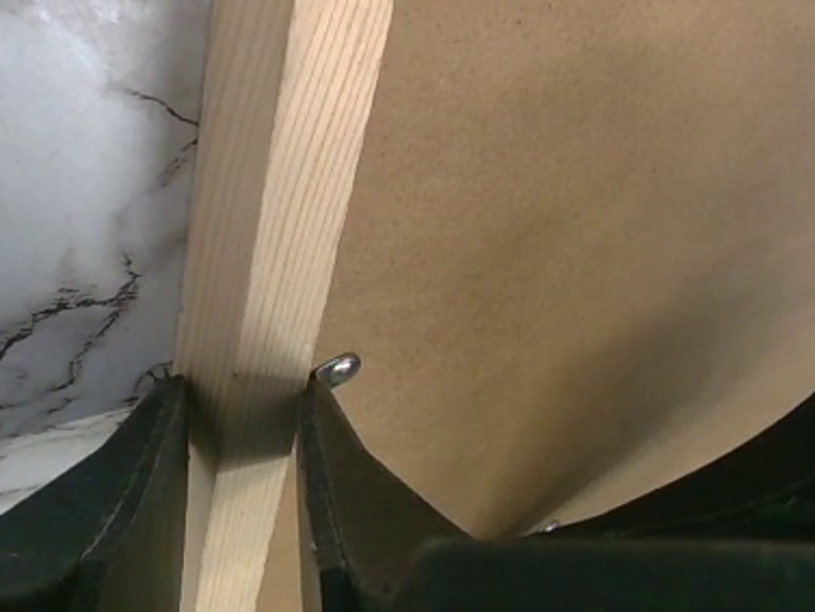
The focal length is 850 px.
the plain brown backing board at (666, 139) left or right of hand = Right.
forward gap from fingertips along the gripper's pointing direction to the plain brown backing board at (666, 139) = 58 mm.
